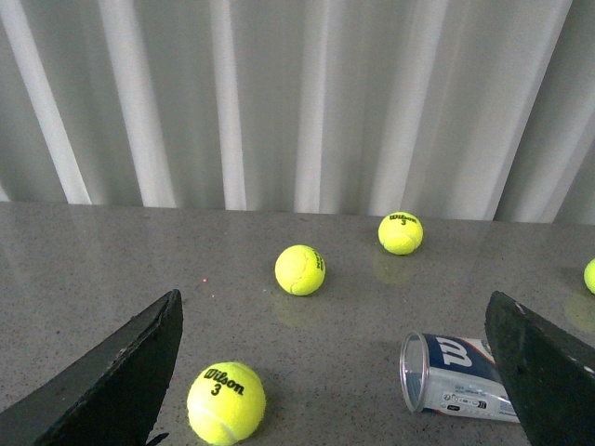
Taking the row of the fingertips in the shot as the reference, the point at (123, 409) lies below it.
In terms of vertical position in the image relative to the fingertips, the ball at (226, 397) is further down.
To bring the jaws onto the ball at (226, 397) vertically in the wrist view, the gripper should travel 21cm down.
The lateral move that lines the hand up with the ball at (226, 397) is 7cm left.
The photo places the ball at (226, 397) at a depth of 31cm.
